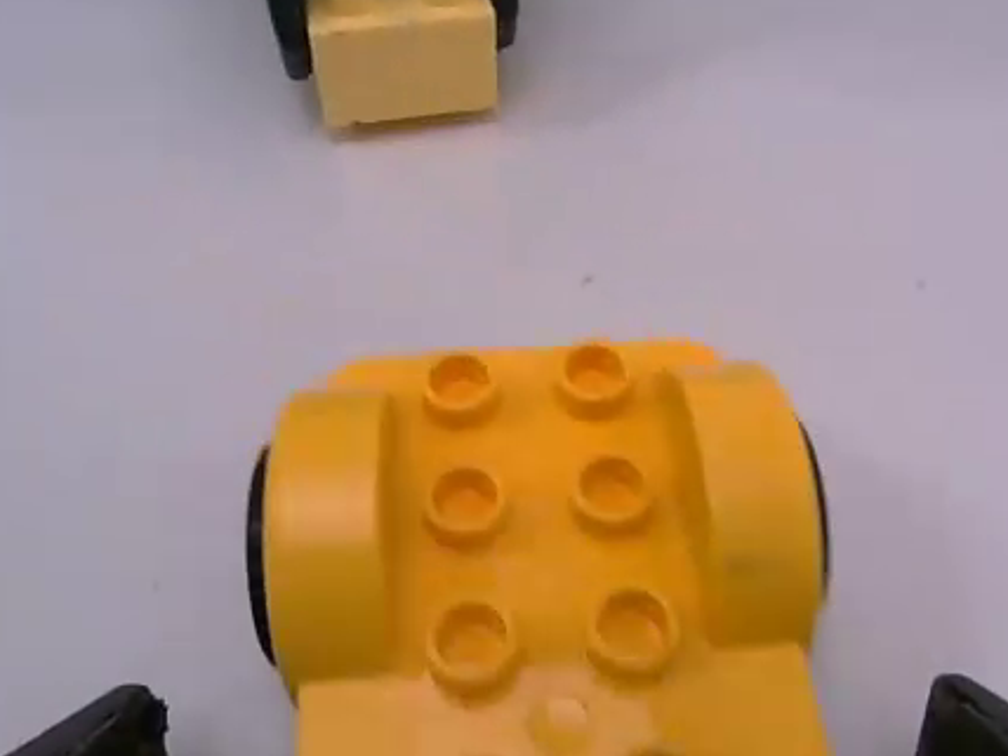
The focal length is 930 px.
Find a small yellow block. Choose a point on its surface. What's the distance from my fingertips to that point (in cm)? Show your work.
Where the fingertips would meet: at (544, 733), depth: about 9.5 cm
Small yellow block: at (401, 8), depth: about 16.0 cm
Forward = object depth - fingertip depth = 16.0 - 9.5 = 6.5 cm
Right of the fingertips: about -2.4 cm
Down from the fingertips: about -10.2 cm
Straight-line distance = sqrt(forward^2 + right^2 + down^2) = sqrt(6.5^2 + (-2.4)^2 + (-10.2)^2) = 12.3 cm
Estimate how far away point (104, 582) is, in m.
0.122
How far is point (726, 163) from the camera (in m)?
0.172
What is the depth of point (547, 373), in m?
0.104
